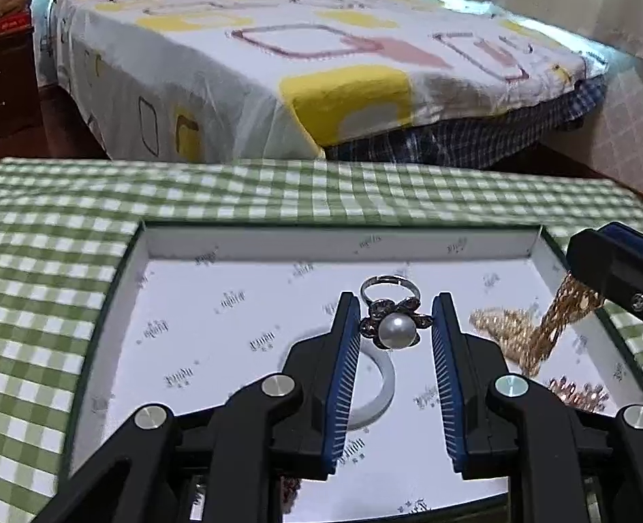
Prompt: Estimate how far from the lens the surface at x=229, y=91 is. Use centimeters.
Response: 50.2 centimeters

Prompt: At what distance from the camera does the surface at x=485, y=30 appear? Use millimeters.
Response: 1068 millimeters

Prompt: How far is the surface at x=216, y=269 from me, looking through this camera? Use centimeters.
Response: 31.4 centimeters

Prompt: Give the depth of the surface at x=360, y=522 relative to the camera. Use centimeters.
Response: 15.3 centimeters

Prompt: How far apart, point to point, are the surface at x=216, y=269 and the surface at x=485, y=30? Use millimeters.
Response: 1177 millimeters

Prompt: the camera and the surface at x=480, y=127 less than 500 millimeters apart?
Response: No

